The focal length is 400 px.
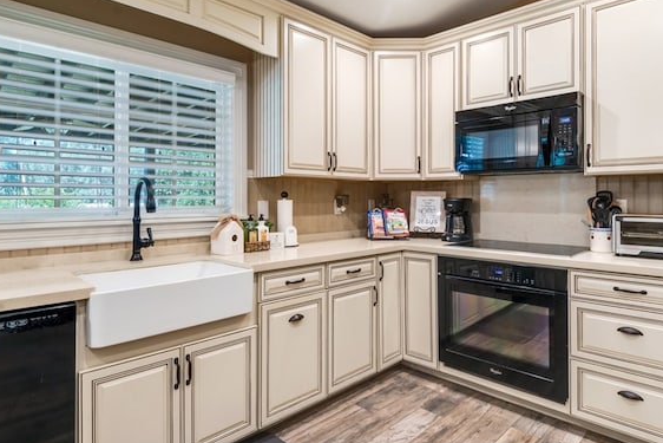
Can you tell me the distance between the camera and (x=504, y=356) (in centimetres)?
239

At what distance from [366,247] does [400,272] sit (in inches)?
13.2

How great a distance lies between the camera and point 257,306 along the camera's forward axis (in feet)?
6.58

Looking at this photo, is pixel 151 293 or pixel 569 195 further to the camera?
pixel 569 195

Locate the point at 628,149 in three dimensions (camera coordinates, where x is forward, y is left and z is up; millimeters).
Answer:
(2189, -1625, 396)

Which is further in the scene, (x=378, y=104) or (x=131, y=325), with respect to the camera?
(x=378, y=104)

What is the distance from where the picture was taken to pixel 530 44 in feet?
8.13

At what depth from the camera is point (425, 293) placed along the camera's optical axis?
8.87 feet

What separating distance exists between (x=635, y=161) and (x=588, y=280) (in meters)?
0.72

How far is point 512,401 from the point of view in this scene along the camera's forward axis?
241 centimetres

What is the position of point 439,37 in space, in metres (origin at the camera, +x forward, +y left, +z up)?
(2.87, -0.78, 1.34)

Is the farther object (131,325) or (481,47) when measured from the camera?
(481,47)

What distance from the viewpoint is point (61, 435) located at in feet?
4.72

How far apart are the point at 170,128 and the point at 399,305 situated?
6.15ft

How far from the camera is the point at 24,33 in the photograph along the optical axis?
1.77 m

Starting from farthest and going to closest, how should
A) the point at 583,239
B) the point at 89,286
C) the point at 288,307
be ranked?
1. the point at 583,239
2. the point at 288,307
3. the point at 89,286

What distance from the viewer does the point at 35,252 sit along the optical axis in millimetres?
1850

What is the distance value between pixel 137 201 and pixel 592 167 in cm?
254

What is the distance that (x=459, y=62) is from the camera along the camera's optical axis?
2790 mm

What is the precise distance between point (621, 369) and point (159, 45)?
2948 millimetres

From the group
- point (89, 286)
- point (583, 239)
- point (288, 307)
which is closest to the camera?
point (89, 286)

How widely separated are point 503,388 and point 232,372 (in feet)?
5.23

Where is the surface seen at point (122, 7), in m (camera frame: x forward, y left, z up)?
(2.05, 1.10, 1.12)
